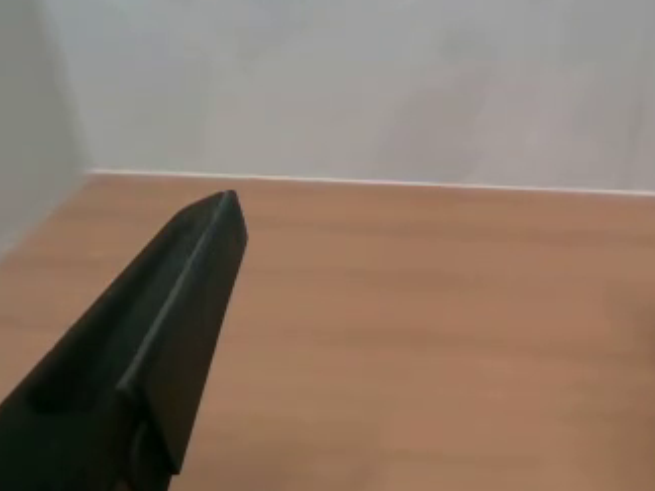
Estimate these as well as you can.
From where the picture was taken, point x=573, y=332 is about 65 centimetres away.
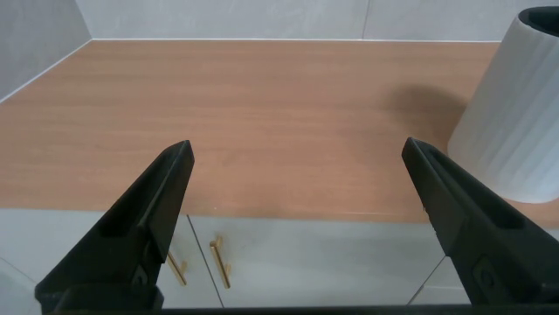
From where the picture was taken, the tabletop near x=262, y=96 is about 58 centimetres away.
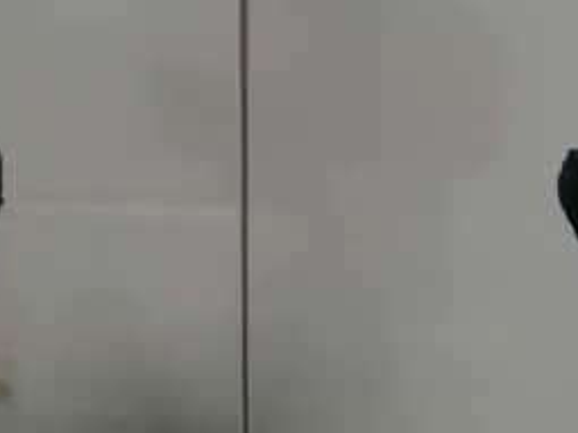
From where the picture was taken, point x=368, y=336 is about 40 centimetres away.
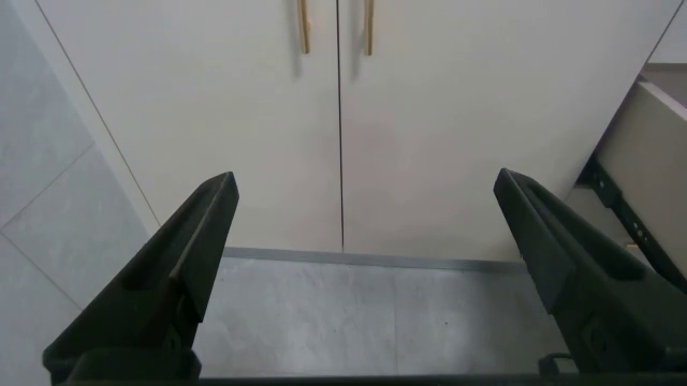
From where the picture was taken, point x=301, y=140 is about 60 centimetres away.
